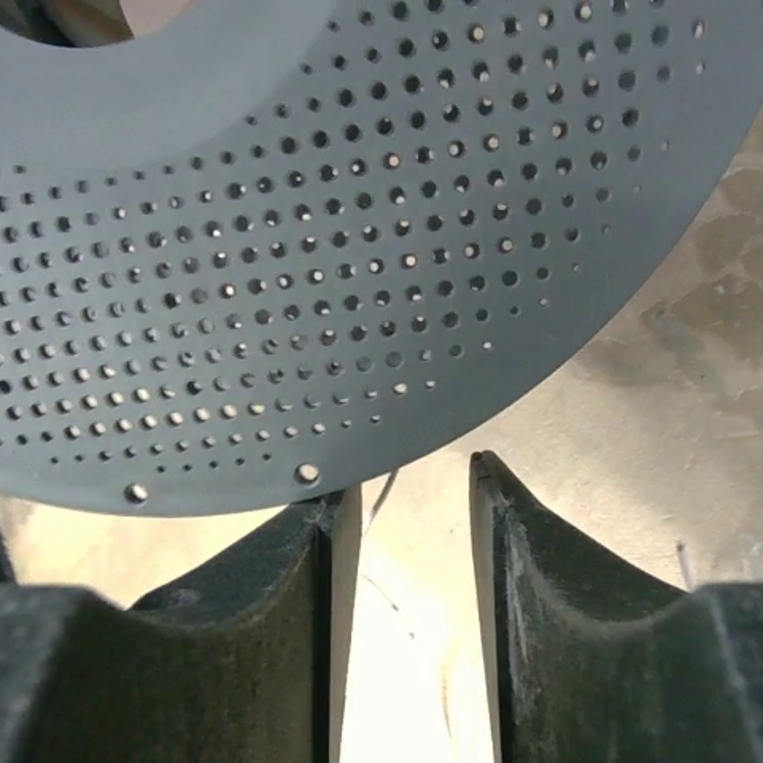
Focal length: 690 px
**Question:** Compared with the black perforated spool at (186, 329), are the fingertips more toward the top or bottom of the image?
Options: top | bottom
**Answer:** bottom

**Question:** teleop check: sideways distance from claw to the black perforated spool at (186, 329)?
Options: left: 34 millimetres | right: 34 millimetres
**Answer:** left: 34 millimetres

